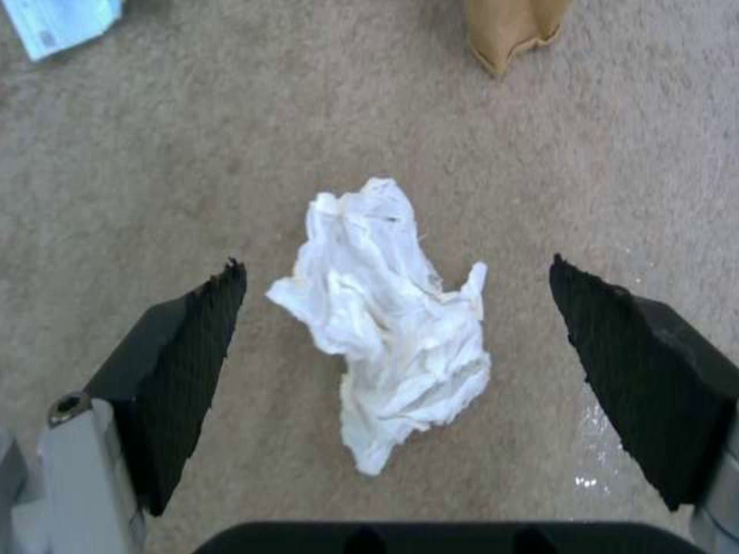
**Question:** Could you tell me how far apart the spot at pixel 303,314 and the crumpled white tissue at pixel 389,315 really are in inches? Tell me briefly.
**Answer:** Around 1.7in, point to point.

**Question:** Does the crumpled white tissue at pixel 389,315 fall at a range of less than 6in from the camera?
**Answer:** No

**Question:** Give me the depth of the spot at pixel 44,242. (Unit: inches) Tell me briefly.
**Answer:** The spot at pixel 44,242 sits about 7.4in away.

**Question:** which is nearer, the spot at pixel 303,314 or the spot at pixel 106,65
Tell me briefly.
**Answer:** The spot at pixel 303,314, by the look of it.

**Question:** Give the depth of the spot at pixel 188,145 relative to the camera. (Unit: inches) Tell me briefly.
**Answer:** Roughly 8.2in.

